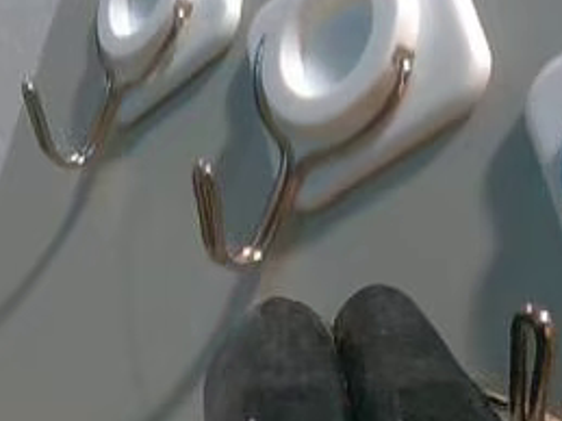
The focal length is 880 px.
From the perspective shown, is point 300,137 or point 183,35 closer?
point 300,137

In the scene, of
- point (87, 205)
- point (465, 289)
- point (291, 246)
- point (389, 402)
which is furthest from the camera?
point (87, 205)

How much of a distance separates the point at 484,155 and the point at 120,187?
86 mm

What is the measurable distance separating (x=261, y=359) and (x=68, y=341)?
0.376ft

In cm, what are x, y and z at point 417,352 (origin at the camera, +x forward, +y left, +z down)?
(8.1, -1.3, 1.3)

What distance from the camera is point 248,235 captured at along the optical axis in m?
0.153

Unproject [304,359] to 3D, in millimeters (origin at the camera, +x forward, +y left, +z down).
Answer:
(79, -2, 14)

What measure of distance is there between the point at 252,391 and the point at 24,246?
0.483 ft

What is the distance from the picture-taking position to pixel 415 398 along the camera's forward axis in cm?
7.1

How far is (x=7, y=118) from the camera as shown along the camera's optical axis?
0.231 meters

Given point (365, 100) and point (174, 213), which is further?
point (174, 213)

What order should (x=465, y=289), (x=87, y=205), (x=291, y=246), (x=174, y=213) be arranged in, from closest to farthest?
(x=465, y=289), (x=291, y=246), (x=174, y=213), (x=87, y=205)

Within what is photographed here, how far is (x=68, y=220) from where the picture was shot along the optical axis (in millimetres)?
196

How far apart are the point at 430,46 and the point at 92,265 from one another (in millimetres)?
88

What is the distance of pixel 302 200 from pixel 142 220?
4.3 cm

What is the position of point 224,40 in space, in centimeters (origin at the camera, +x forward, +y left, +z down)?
(17.1, 1.1, -3.2)

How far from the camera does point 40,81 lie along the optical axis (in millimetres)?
223

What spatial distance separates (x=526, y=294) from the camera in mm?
112

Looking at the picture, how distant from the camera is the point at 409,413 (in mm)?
69

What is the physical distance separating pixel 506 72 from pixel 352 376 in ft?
0.203

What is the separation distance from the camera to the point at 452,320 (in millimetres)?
119

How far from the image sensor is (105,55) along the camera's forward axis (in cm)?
19.5

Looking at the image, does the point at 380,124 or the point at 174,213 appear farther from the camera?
the point at 174,213
